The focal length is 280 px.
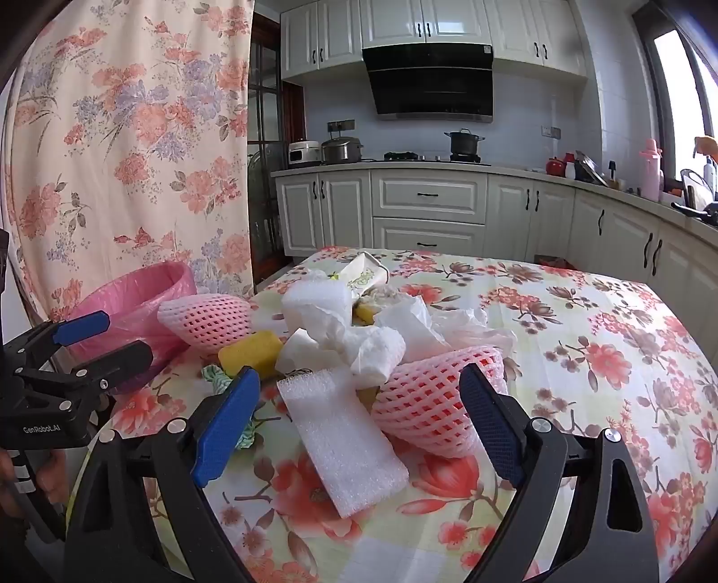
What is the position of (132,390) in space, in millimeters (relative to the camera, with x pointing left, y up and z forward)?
(279, -116, 238)

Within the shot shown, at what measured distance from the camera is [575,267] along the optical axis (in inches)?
49.82

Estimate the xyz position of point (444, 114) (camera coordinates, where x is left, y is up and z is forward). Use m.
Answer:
(-0.647, 1.397, 1.722)

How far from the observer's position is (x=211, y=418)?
0.238 feet

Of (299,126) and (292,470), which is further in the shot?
(299,126)

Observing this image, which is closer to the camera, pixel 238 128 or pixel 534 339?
pixel 534 339

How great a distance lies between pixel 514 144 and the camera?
1630 mm

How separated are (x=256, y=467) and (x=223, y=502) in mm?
42

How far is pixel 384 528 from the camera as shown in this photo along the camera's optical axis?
0.132 meters

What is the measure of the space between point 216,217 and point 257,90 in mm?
1889

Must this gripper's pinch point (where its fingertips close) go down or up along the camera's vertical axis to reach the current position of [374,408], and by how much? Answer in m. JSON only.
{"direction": "down", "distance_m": 0.043}

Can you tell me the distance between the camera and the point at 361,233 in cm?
187.5

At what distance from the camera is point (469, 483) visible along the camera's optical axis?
0.154 metres

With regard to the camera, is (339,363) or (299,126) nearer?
(339,363)

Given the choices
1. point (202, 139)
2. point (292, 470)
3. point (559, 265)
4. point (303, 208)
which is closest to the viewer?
point (292, 470)

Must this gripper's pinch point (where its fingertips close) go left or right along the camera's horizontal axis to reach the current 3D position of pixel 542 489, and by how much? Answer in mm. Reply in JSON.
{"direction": "right", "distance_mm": 42}

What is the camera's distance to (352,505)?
5.25 inches

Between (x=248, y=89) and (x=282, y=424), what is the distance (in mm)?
2445

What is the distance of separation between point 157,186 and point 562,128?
2472 millimetres

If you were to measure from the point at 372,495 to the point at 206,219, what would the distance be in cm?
71.3

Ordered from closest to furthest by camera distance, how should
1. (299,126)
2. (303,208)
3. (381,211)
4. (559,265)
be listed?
(559,265) → (381,211) → (303,208) → (299,126)

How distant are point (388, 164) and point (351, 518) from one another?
5.710ft

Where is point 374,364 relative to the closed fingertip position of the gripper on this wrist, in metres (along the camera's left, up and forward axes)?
(-0.008, -0.008, 0.051)

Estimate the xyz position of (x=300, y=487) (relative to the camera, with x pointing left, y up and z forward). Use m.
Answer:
(0.044, -0.138, 0.162)

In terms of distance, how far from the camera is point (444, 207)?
1.591m

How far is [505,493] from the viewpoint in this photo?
0.139 meters

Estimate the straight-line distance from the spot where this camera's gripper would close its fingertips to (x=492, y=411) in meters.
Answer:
0.065
